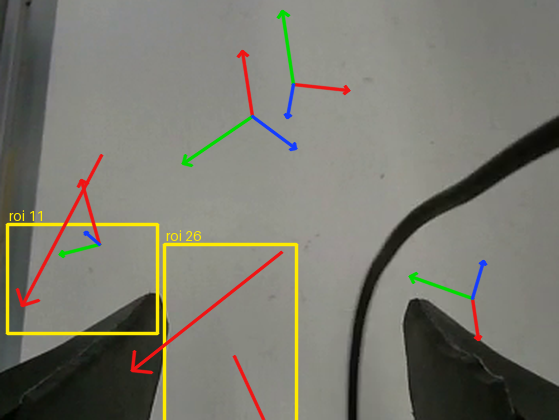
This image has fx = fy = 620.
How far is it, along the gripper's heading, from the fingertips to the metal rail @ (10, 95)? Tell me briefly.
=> The metal rail @ (10, 95): 25.1 cm.
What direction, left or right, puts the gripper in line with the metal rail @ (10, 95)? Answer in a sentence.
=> I'd say left.
